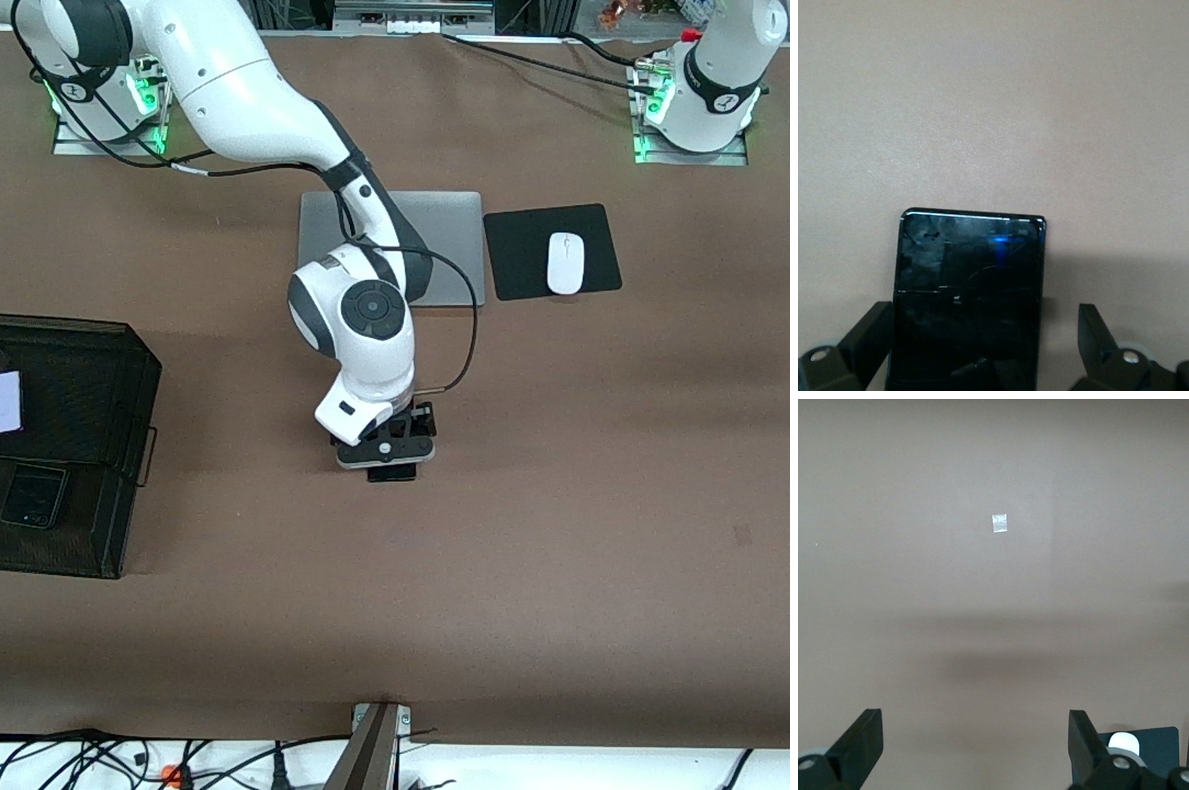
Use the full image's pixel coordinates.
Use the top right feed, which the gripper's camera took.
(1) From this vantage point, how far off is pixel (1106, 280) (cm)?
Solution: 16.2 centimetres.
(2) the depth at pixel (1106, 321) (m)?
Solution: 0.160 metres.
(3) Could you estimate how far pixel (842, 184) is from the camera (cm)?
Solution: 17.2 centimetres.
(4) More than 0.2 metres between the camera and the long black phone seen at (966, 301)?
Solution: No.
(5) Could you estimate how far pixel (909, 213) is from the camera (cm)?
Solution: 15.5 centimetres.
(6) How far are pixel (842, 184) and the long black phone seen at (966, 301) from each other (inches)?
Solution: 3.6 inches.
